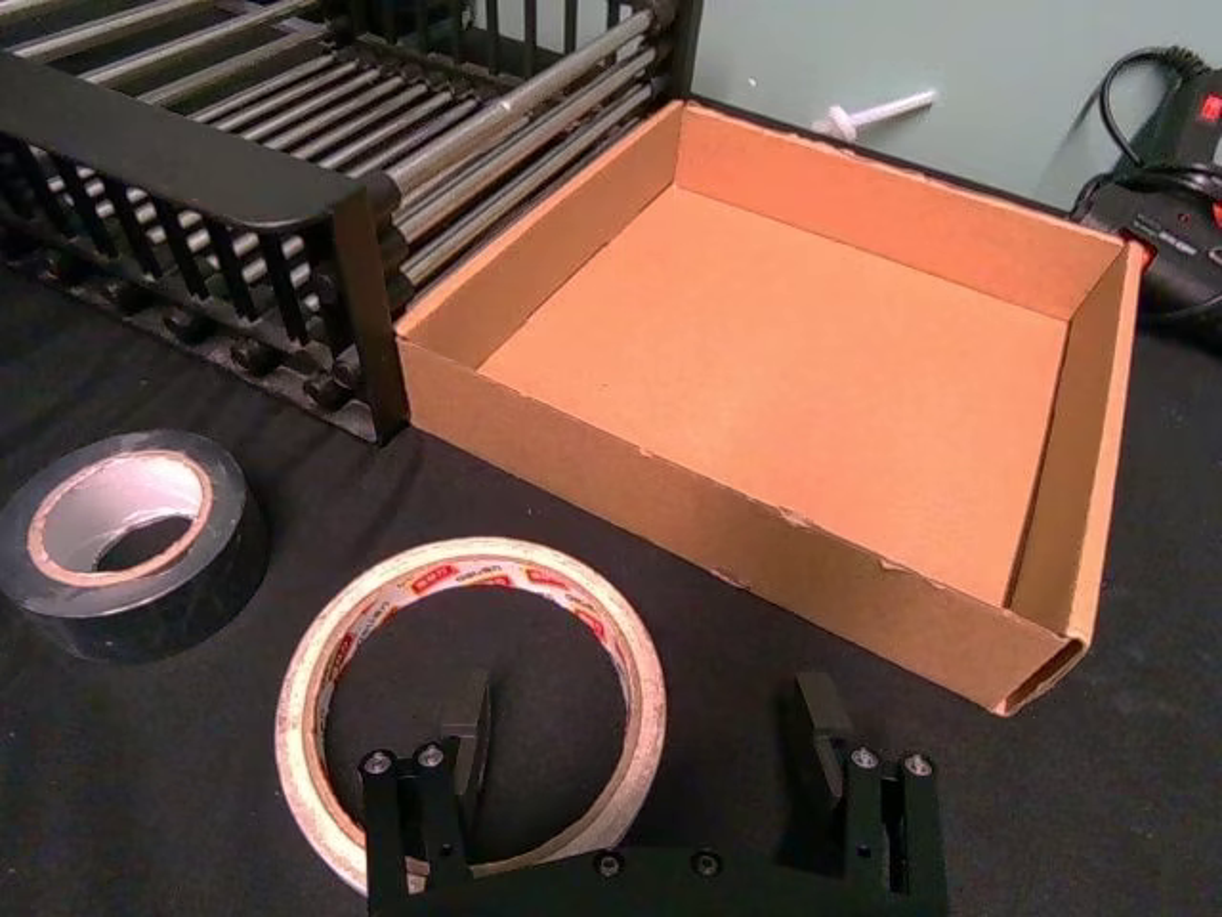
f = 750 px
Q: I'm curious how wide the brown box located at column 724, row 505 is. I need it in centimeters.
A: 20.3
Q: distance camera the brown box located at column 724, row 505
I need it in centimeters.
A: 19.6
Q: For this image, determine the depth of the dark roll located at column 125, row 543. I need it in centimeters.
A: 21.3
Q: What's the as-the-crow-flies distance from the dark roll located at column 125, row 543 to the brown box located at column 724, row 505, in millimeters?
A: 170
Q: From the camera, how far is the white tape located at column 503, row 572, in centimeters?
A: 21.0
